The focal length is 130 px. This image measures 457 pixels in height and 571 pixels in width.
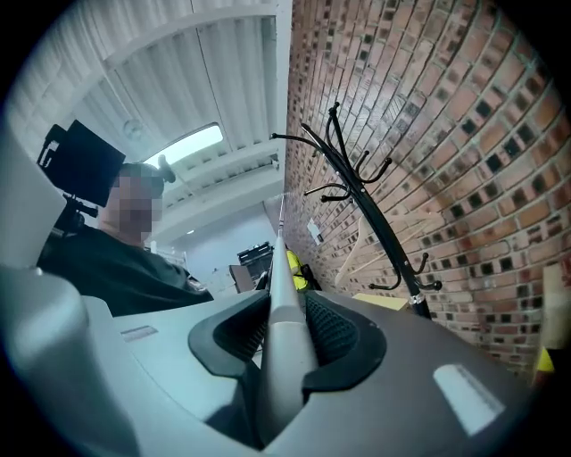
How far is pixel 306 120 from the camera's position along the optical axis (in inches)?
33.99

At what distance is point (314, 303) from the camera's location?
0.086m

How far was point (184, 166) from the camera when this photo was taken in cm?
144.9

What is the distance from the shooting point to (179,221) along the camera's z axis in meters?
1.776

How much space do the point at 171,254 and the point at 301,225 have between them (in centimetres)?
183.7

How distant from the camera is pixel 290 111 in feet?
3.225

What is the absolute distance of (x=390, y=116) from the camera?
1.175 ft

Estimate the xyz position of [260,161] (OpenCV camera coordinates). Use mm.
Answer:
(-410, -1017, 2003)

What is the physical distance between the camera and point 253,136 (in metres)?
1.581

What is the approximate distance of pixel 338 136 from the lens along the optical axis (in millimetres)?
304

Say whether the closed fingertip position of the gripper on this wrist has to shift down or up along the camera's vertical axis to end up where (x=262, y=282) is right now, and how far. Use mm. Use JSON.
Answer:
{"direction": "down", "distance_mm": 95}

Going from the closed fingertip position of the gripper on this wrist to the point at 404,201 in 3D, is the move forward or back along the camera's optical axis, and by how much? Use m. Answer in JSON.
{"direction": "forward", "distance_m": 0.363}

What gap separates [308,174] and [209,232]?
14.067 feet

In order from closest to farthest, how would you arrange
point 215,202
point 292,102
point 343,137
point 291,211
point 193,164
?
1. point 343,137
2. point 292,102
3. point 193,164
4. point 215,202
5. point 291,211

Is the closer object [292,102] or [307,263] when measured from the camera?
[292,102]

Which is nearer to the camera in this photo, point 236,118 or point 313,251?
point 236,118

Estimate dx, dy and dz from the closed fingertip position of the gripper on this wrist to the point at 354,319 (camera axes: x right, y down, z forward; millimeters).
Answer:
(43, -3, -48)

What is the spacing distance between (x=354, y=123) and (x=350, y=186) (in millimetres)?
430

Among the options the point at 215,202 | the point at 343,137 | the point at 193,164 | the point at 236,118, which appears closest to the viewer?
the point at 343,137

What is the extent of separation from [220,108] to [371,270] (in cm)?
205.1

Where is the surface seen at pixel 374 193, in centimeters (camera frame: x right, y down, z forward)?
(45.5, -16.5, 62.0)

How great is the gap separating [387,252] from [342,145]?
0.330m

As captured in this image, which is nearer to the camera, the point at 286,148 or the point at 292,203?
the point at 286,148

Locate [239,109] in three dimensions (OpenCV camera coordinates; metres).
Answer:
(-0.525, -1.288, 1.180)

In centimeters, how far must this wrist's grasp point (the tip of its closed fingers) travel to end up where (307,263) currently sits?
277.6

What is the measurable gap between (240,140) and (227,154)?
10.68 inches

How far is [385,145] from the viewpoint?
0.445 metres
